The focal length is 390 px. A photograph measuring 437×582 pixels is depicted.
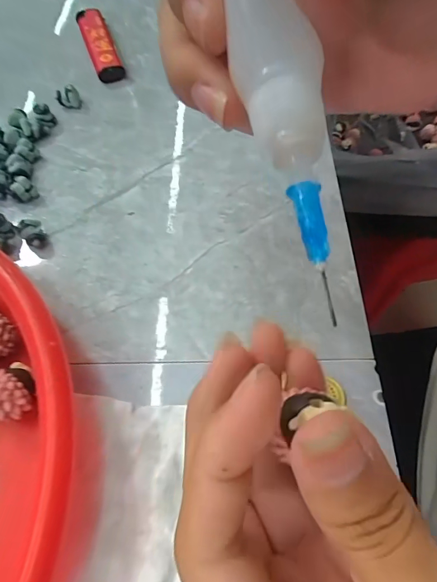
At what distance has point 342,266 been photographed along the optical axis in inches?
7.46

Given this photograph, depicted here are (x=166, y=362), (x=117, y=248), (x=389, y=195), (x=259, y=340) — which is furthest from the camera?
(x=389, y=195)

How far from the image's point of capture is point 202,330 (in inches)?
6.86

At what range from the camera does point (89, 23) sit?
28.1 centimetres

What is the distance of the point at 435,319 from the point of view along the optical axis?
1.010 meters

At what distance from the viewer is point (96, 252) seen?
0.196m

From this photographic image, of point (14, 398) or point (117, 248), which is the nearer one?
point (14, 398)

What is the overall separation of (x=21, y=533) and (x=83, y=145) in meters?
0.199

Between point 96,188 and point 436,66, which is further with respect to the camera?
point 96,188

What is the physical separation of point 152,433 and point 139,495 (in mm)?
22

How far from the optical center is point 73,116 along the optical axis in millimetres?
246

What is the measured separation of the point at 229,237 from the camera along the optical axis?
0.646 feet

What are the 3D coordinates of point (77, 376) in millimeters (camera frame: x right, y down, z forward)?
(-59, 36, 165)

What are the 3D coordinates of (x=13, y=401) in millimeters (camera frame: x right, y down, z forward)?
(-75, 41, 144)

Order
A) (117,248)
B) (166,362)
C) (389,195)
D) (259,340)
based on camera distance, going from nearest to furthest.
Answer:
(259,340), (166,362), (117,248), (389,195)

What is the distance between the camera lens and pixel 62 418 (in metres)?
0.131

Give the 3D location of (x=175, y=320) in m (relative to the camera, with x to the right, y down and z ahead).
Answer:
(-0.019, 0.013, 0.176)

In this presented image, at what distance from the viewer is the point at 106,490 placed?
0.141 m

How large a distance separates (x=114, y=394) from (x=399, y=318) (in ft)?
3.297

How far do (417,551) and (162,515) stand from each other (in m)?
0.089

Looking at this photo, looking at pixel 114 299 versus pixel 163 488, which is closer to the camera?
pixel 163 488

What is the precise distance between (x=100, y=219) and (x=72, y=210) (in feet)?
0.059

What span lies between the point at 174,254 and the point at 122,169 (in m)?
0.068
